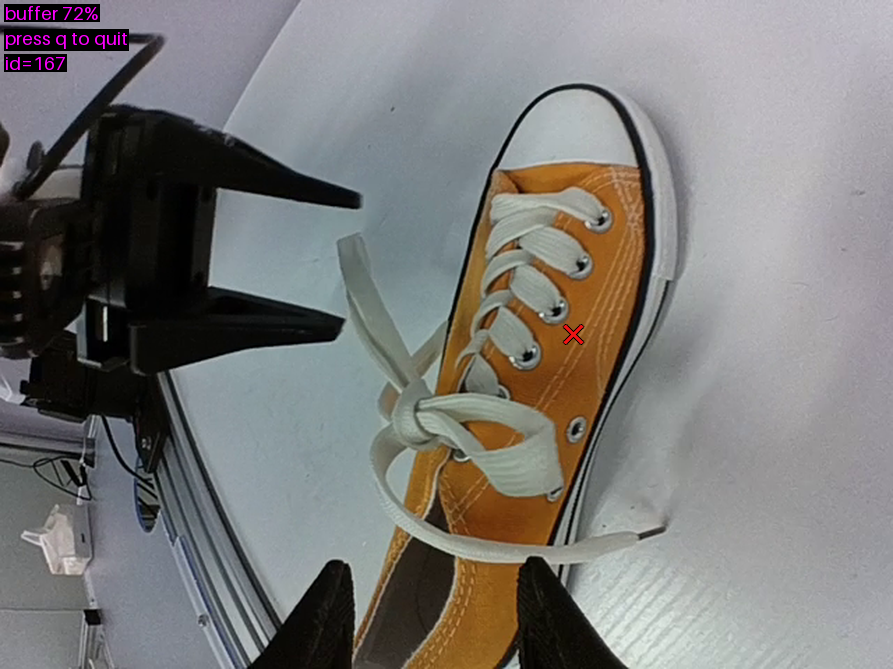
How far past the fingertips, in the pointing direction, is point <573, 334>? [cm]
6.8 centimetres
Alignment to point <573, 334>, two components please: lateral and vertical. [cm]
Right: 4.0 centimetres, up: 2.3 centimetres
